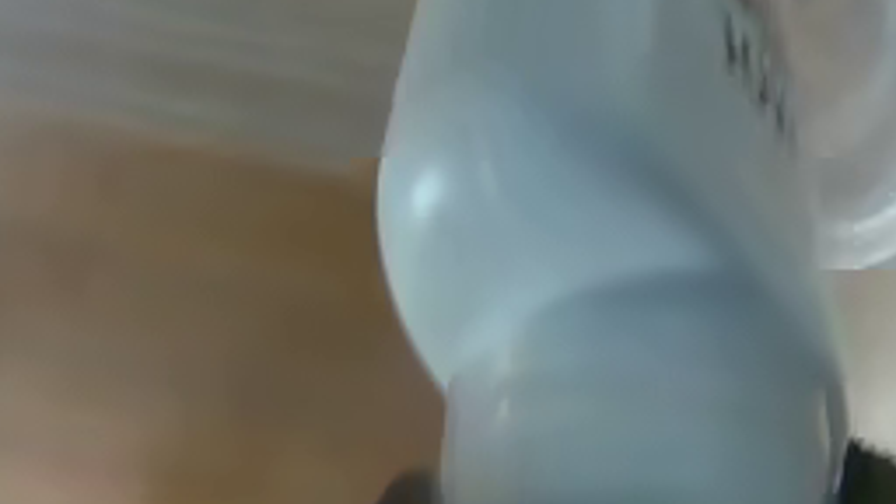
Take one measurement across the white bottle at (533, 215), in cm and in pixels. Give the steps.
Actual size: about 3.7 cm
Endpoints: (382, 240), (800, 173)
Apparent size = sqrt((800 - 382)^2 + (240 - 173)^2) = 423 px
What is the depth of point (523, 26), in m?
0.095
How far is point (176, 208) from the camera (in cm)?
32.6
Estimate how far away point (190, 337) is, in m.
0.342
